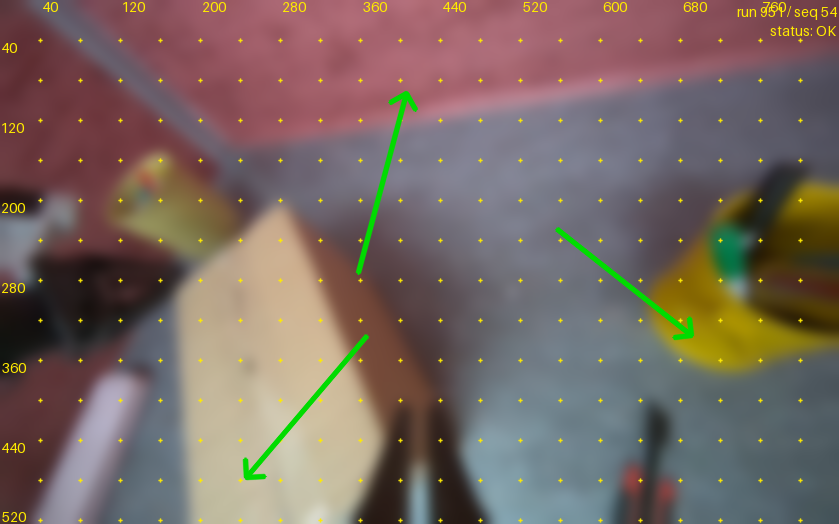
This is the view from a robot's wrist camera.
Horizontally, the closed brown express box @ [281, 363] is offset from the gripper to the left.
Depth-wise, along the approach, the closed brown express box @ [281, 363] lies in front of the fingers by 9.1 cm.
